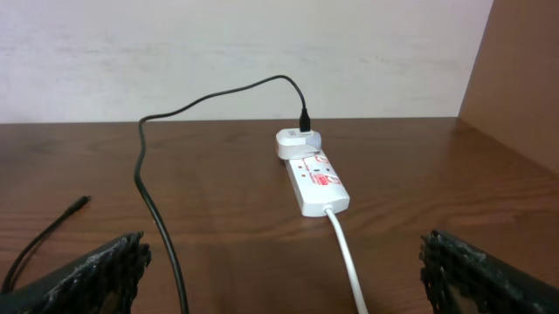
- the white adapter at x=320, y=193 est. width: 6.2 centimetres
